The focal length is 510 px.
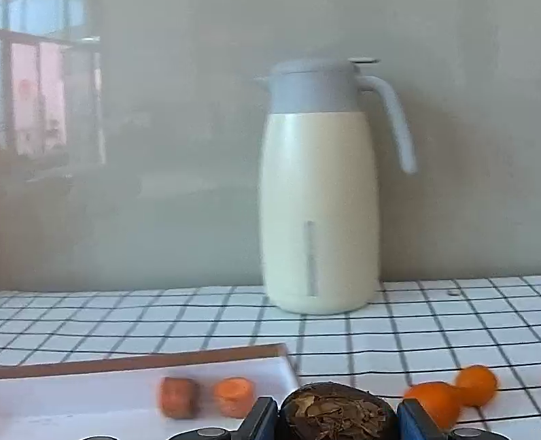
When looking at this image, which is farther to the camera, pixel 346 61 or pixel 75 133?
pixel 75 133

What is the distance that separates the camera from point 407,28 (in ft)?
1.97

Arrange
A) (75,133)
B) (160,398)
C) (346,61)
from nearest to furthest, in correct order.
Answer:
1. (160,398)
2. (346,61)
3. (75,133)

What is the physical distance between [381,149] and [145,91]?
31.8 centimetres

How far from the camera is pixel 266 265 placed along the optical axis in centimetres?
57.9

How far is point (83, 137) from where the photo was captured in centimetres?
67.3

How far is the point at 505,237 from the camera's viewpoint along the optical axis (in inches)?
24.79

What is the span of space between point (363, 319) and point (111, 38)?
1.617 feet

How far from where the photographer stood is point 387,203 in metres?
0.64

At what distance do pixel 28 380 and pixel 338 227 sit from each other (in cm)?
33.6

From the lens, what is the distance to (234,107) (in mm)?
643

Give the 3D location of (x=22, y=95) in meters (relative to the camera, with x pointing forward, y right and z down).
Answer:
(0.673, -0.367, -0.191)

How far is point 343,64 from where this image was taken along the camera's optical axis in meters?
0.52

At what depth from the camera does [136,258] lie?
693 millimetres

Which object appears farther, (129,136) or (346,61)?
(129,136)

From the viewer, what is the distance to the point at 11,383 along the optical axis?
0.36 metres

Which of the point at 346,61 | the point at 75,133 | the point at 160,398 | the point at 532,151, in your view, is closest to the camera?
the point at 160,398

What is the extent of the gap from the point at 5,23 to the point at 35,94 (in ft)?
0.44

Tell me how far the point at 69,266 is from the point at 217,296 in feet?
0.80

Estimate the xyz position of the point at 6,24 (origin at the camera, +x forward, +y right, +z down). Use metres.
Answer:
(0.657, -0.404, -0.303)

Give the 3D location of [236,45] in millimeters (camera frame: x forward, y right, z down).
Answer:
(629, -47, -225)

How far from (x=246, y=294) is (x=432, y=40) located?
39.9 cm

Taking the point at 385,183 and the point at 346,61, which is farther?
the point at 385,183
